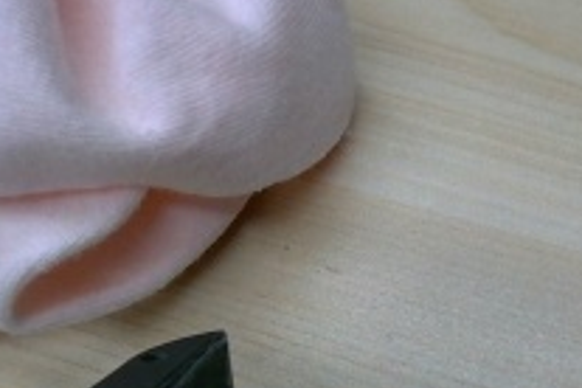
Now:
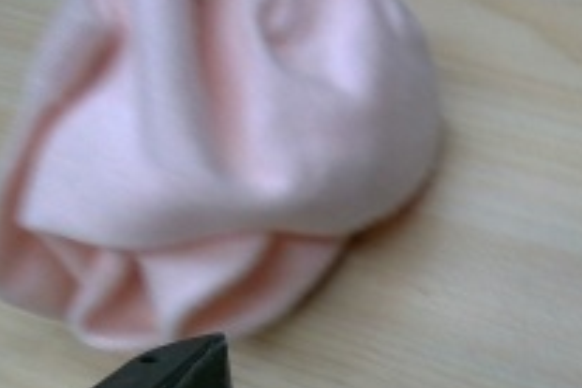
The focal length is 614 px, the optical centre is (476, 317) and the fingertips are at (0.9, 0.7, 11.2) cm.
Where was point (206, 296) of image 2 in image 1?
[55, 261]
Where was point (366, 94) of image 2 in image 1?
[269, 31]
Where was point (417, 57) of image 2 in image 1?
[329, 1]
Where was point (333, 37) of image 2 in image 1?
out of view
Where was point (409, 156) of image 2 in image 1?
[318, 111]
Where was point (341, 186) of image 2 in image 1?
[235, 137]
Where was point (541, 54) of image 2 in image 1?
[467, 25]
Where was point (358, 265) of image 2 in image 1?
[253, 239]
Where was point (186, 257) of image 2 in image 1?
[30, 212]
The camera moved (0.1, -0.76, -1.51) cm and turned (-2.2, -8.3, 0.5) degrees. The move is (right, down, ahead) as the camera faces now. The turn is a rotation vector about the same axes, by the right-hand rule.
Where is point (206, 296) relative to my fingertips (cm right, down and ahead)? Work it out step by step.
Same point in image 1: (55, 261)
Lens distortion: small
Without the rotation = (55, 261) rotated by (2.2, 8.3, -0.5) degrees = (173, 246)
Parallax in y = 246 - 296 = -50 px
Pixels from centre = 246 - 317 = -71 px
Depth = (focal length * move down - pixels from centre * move ahead) / parallax = (614 * (-0.76) - (-71) * (-1.51)) / (-50) = (-466.64 - 107.21) / (-50) = -573.85 / (-50) = 11.5 cm
Right of the camera = (x - centre x) * depth / focal length = (206 - 476) * 11.5 / 614 = -5.1 cm
Down from the camera = (y - centre y) * depth / focal length = (296 - 317) * 11.5 / 614 = -0.4 cm
From the fingertips = (right, down, depth) - fingertips = (-5.1, -0.4, 11.5) - (0.9, 0.7, 11.2) = (-6.0, -1.1, 0.3) cm
Between the fingers? no
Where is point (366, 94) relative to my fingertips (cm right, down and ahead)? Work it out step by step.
Same point in image 1: (269, 31)
Lens distortion: small
Without the rotation = (269, 31) rotated by (2.2, 8.3, -0.5) degrees = (359, 15)
Parallax in y = 15 - 94 = -79 px
Pixels from centre = 15 - 317 = -302 px
Depth = (focal length * move down - pixels from centre * move ahead) / parallax = (614 * (-0.76) - (-302) * (-1.51)) / (-79) = (-466.64 - 456.02) / (-79) = -922.66 / (-79) = 11.7 cm
Right of the camera = (x - centre x) * depth / focal length = (366 - 476) * 11.7 / 614 = -2.1 cm
Down from the camera = (y - centre y) * depth / focal length = (94 - 317) * 11.7 / 614 = -4.2 cm
From the fingertips = (right, down, depth) - fingertips = (-2.1, -4.2, 11.7) - (0.9, 0.7, 11.2) = (-3.0, -4.9, 0.5) cm
Between the fingers? no
